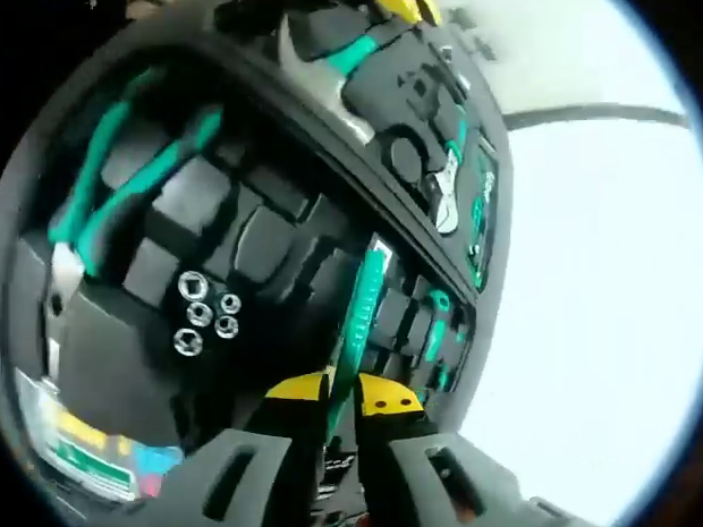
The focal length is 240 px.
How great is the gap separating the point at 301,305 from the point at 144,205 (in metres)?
0.086

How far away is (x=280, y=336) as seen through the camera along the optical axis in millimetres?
110

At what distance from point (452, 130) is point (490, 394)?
1.563 ft

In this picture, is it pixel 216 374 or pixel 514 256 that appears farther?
pixel 514 256

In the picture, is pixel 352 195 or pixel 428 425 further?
pixel 352 195

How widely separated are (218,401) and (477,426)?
49.7 cm

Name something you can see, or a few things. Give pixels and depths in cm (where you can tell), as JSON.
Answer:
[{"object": "green-handled screwdriver", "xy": [361, 314], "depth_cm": 11.6}, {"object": "hammer", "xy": [336, 67], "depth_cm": 11.9}, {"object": "wrench", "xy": [447, 195], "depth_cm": 19.9}, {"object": "open toolbox", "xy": [132, 322]}]

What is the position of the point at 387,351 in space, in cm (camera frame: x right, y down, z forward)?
(2.5, 6.1, 15.7)

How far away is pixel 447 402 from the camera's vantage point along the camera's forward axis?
10.03 inches

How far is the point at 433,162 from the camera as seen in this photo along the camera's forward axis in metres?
0.185

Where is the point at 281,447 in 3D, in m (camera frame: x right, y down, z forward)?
(-0.019, 0.053, 0.052)

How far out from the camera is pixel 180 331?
3.13 inches

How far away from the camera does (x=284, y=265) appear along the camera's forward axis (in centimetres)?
12.2

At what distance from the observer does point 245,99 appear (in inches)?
3.43

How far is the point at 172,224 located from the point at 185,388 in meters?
0.072

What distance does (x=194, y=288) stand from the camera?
90 millimetres

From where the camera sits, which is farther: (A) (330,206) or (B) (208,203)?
(A) (330,206)

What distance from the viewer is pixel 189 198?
0.078 metres
